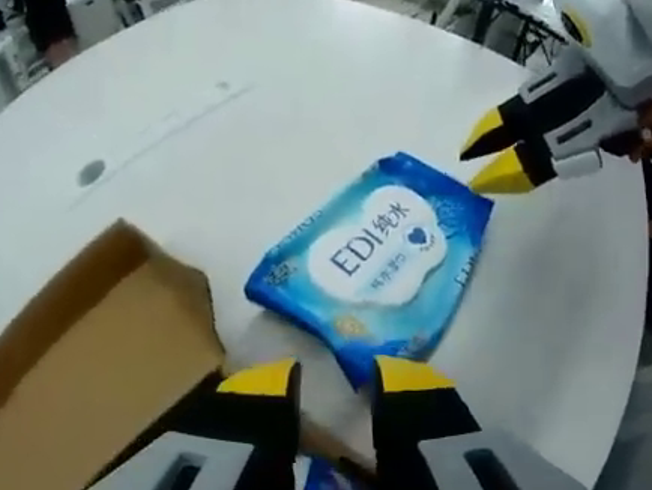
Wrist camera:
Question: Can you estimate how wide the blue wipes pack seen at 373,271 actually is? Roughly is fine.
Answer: 12 centimeters

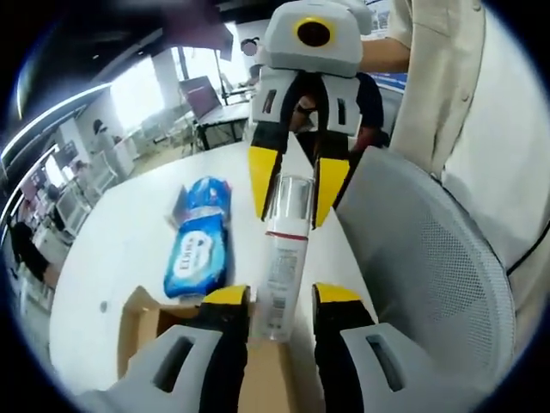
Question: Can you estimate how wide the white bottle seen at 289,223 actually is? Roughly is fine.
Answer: 2 centimeters

